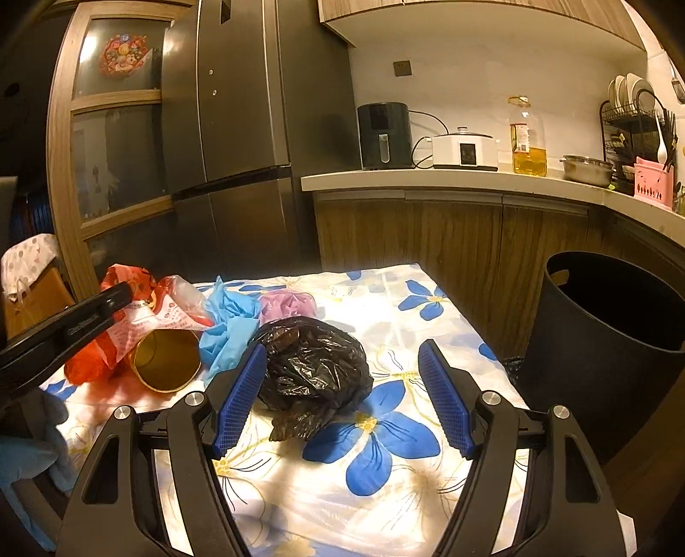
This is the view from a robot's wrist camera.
Which is the more faraway one, point 358,491 or point 527,106?
(a) point 527,106
(b) point 358,491
Answer: a
What's the depth of point 150,201 in this frame?
(a) 99 cm
(b) 48 cm
(c) 11 cm
(d) 23 cm
Answer: a
For this photo, is point 461,199 or point 186,257 closer to the camera?
(a) point 186,257
(b) point 461,199
Answer: b
